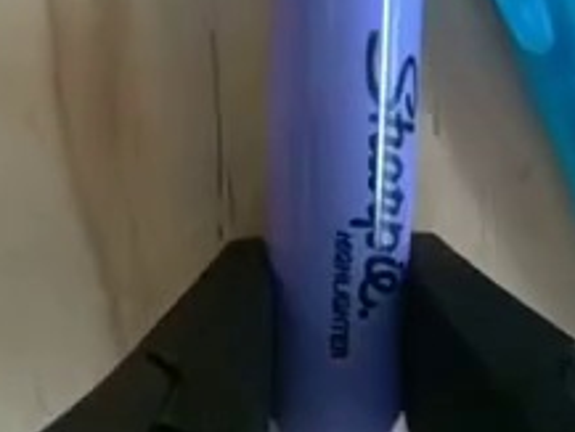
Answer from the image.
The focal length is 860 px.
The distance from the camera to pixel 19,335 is 4 in.
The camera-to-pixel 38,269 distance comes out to 4 in.
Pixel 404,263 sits 3 in from the camera.
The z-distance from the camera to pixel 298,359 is 3 in.
